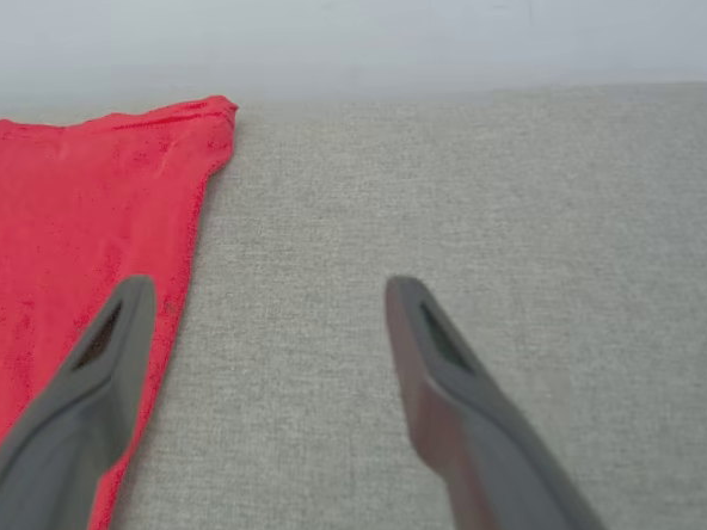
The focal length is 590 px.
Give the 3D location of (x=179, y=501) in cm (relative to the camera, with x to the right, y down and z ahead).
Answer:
(-6.1, 8.3, 19.8)

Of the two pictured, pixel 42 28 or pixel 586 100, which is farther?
pixel 42 28

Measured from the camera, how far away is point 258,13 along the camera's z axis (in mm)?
492

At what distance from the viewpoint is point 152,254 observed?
0.264m

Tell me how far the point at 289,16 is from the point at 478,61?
171 millimetres

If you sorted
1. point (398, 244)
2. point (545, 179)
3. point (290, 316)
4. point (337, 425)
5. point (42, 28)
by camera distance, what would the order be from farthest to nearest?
point (42, 28) > point (545, 179) > point (398, 244) > point (290, 316) > point (337, 425)

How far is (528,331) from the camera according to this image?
248 millimetres

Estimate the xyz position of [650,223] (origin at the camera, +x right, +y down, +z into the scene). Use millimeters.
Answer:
(135, -19, 291)

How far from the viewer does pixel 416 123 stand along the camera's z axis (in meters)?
0.346

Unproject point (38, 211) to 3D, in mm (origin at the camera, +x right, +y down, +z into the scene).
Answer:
(-168, -29, 292)

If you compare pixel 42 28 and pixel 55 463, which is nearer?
pixel 55 463

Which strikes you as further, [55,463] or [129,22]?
[129,22]

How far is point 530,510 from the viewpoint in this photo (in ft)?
0.224

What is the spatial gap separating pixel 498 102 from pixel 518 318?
166 millimetres

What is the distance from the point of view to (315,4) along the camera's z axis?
48.9 cm

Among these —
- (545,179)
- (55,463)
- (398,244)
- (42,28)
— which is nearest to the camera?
(55,463)

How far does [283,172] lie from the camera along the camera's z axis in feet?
1.026

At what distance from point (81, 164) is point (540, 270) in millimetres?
246

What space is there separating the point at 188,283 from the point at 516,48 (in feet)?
1.300

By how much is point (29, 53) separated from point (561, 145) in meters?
0.473

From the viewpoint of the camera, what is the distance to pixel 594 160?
322mm

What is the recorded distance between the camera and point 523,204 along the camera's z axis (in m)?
0.297

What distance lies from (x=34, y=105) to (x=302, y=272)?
1.487ft
